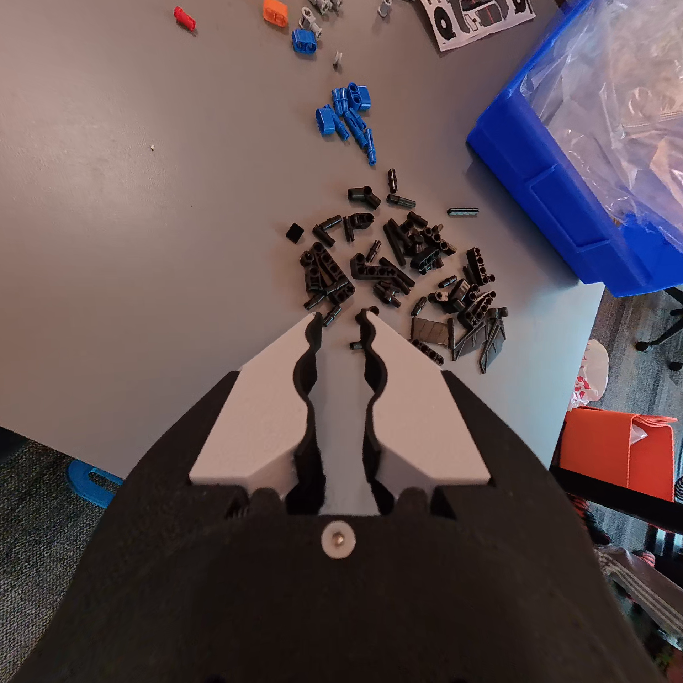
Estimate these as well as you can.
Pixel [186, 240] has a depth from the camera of 15.7 centimeters.
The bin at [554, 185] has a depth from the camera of 21.6 centimeters.
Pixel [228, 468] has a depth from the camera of 6.4 centimeters.
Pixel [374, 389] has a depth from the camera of 10.9 centimeters.
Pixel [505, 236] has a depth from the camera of 25.5 centimeters.
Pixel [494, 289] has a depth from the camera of 24.4 centimeters.
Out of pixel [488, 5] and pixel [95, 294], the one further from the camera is pixel [488, 5].
